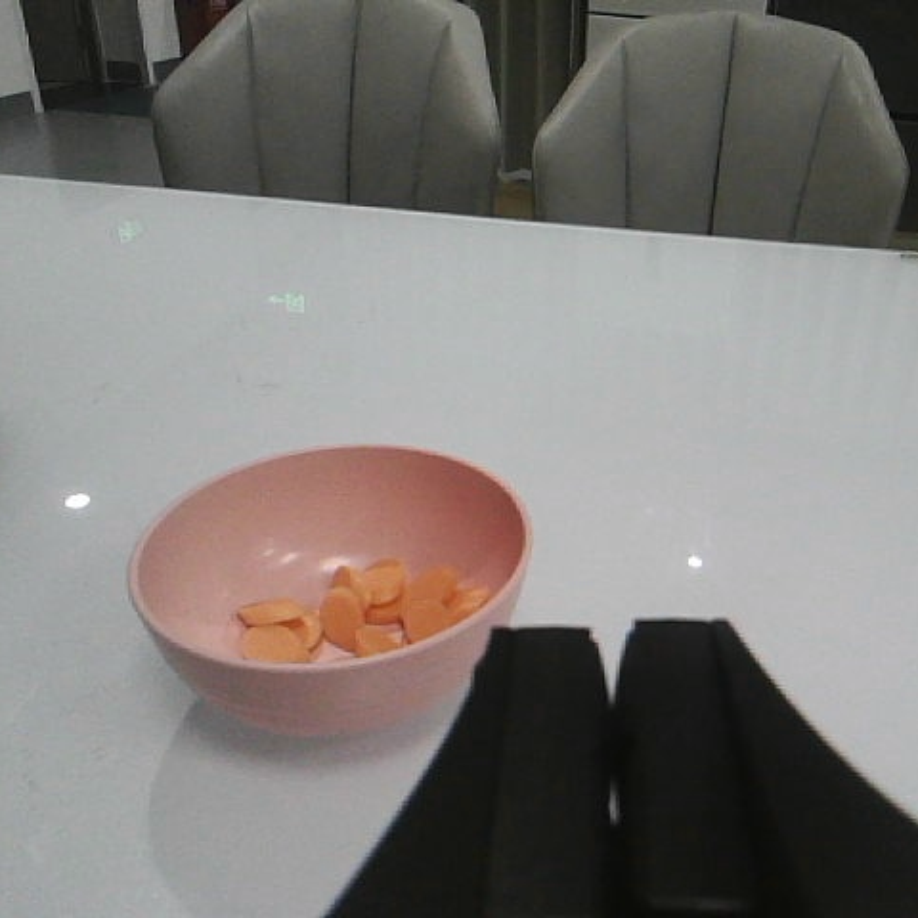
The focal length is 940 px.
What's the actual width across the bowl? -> 122 mm
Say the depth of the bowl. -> 376 mm
